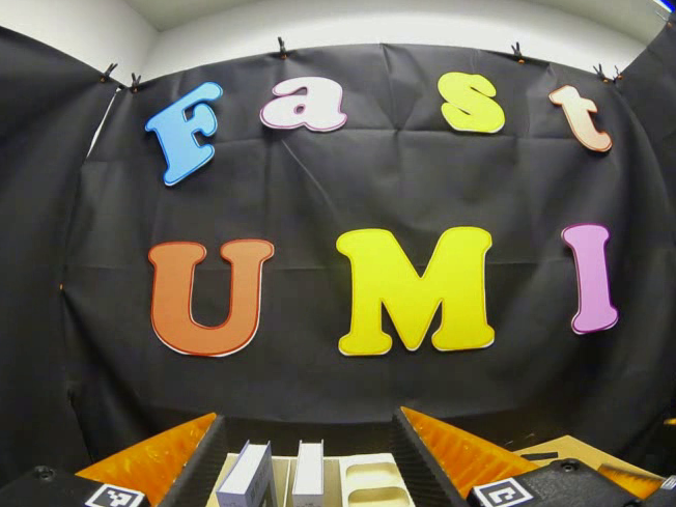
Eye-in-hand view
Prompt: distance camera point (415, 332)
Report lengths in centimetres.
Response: 60.6 centimetres

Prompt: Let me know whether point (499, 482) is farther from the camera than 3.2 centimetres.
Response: yes

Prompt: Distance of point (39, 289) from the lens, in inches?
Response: 20.5 inches

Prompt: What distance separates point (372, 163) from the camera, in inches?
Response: 28.9 inches

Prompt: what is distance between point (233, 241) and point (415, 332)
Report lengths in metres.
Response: 0.432 metres

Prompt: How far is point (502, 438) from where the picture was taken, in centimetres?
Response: 55.2 centimetres

